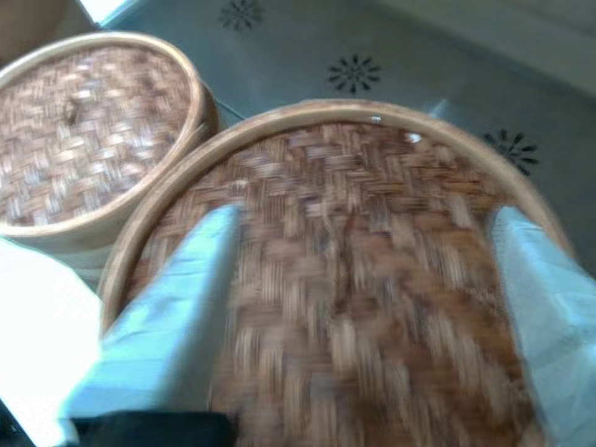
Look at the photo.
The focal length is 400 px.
<question>How far does the surface at [460, 142] lie from the point of view of this shot?</question>
<answer>26.3 cm from the camera.</answer>
<question>What is the distance between the camera and the surface at [257, 182]?</question>
<answer>Approximately 28.4 cm.</answer>
<question>Guess how far the surface at [429, 174] is from the lens.</question>
<answer>The surface at [429, 174] sits about 26.3 cm away.</answer>
<question>Is the surface at [147, 265] less than 50 cm out from the lens?</question>
<answer>yes</answer>
<question>depth of the surface at [222, 174]</question>
<answer>Roughly 29.5 cm.</answer>
<question>Find the distance between the surface at [395, 140] and the camera.</question>
<answer>I'd estimate 28.1 cm.</answer>
<question>How much distance separates the camera from the surface at [499, 198]?</question>
<answer>It's roughly 24.7 cm from the lens.</answer>
